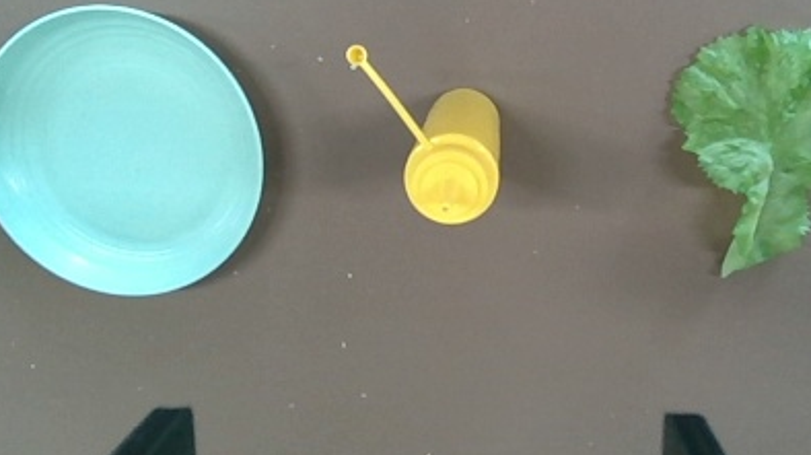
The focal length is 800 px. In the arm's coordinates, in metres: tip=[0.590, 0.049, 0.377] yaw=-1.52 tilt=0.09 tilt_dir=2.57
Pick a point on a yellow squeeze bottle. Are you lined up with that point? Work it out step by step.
Yellow squeeze bottle: at (453, 178)
Spot straight below the gripper: (487, 171)
Offset right in the picture ~ -0.016 m
Offset up in the picture ~ -0.002 m
Picture right, in the arm's axes = (cos(yaw), sin(yaw)) = (cos(-1.52), sin(-1.52)) = (0.051, -0.999)
Picture up, in the arm's axes = (-sin(yaw), cos(yaw)) = (0.999, 0.051)
Move = offset right * picture right + offset up * picture up = -0.016 * (0.051, -0.999) + (-0.002) * (0.999, 0.051) = (-0.003, 0.016) m
New position = tip + move = (0.590, 0.049) + (-0.003, 0.016) = (0.587, 0.065) m
Distance to move = sqrt((-0.003)**2 + 0.016**2) = 0.016 m
Lined up (within 0.02 m)? 0.016 < 0.02, so yes
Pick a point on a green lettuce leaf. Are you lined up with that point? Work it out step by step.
Green lettuce leaf: at (764, 106)
Spot straight below the gripper: (487, 171)
Offset right in the picture ~ 0.175 m
Offset up in the picture ~ 0.011 m
Picture right, in the arm's axes = (cos(yaw), sin(yaw)) = (cos(-1.52), sin(-1.52)) = (0.051, -0.999)
Picture up, in the arm's axes = (-sin(yaw), cos(yaw)) = (0.999, 0.051)
Move = offset right * picture right + offset up * picture up = 0.175 * (0.051, -0.999) + 0.011 * (0.999, 0.051) = (0.020, -0.174) m
New position = tip + move = (0.590, 0.049) + (0.020, -0.174) = (0.610, -0.125) m
Distance to move = sqrt(0.020**2 + (-0.174)**2) = 0.175 m
Lined up (within 0.02 m)? 0.175 >= 0.02, so no
